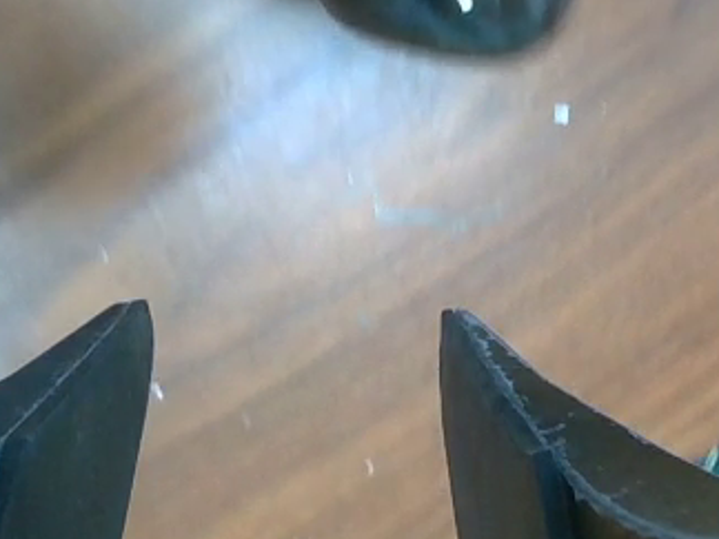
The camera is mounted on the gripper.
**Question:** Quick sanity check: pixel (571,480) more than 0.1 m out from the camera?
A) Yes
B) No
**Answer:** B)

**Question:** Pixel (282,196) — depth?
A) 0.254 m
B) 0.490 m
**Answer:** A)

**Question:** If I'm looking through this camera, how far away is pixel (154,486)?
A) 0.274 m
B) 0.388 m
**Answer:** A)

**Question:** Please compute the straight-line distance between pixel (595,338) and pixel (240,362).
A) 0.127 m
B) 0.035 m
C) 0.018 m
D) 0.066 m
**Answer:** A)

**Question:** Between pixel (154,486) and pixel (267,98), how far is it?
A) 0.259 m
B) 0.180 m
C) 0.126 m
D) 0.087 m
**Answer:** C)

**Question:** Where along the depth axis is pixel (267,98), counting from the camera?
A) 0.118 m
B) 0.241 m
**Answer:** B)

